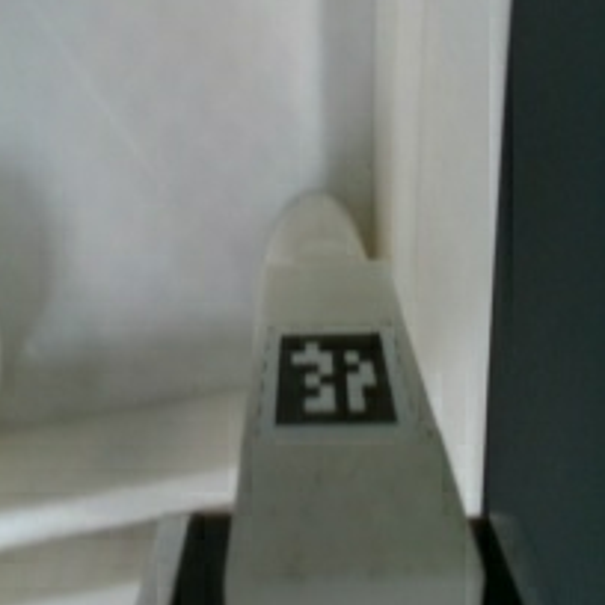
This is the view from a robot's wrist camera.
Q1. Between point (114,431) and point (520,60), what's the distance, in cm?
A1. Around 14.3 centimetres.

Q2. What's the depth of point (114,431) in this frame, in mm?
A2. Around 151 millimetres.

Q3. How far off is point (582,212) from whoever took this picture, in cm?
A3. Around 15.5 centimetres.

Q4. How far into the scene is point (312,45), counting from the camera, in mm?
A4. Around 135 millimetres.

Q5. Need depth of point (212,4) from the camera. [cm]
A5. Around 13.1 centimetres.

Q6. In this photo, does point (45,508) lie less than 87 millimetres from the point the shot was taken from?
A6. No.

